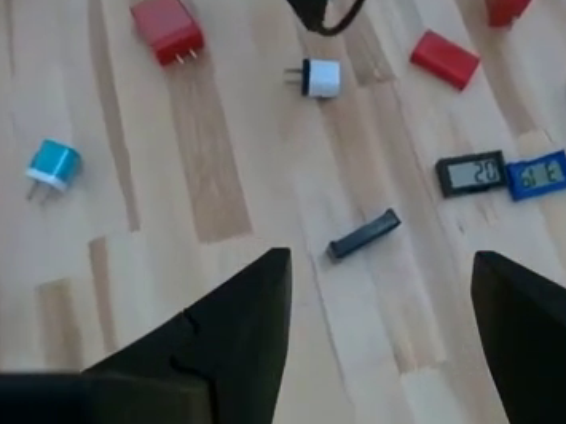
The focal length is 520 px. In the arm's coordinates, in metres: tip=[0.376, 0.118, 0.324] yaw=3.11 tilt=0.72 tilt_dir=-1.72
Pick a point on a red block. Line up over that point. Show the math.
Red block: pixel (439, 54)
Spot straight below the gripper: (308, 349)
Gap right in the picture ≈ 0.122 m
Gap up in the picture ≈ 0.277 m
Picture right, in the arm's axes = (cos(yaw), sin(yaw)) = (cos(3.11), sin(3.11)) = (-1.000, 0.032)
Picture up, in the arm's axes = (-sin(yaw), cos(yaw)) = (-0.032, -1.000)
Move = gap right × picture right + gap up × picture up = 0.122 × (-1.000, 0.032) + 0.277 × (-0.032, -1.000) = (-0.131, -0.273) m
Target = tip + move = (0.376, 0.118) + (-0.131, -0.273) = (0.245, -0.155) m
Length of the move = √((-0.131)² + (-0.273)²) = 0.303 m
Lined up already (within 0.02 m)? 0.303 ≥ 0.02, so no
